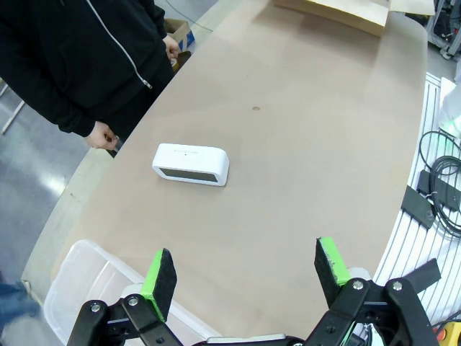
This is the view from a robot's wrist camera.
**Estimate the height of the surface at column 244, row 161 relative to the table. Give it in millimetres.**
0 mm

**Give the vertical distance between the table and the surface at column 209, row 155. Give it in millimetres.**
70 mm

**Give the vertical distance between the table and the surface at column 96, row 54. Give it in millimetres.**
136 mm

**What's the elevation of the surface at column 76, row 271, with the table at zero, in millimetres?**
76 mm

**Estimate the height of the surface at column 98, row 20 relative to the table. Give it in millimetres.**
206 mm

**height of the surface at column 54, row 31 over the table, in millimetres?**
254 mm

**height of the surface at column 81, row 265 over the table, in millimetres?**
70 mm

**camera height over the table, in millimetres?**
468 mm

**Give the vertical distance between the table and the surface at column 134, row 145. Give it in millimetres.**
0 mm

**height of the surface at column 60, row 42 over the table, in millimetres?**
223 mm

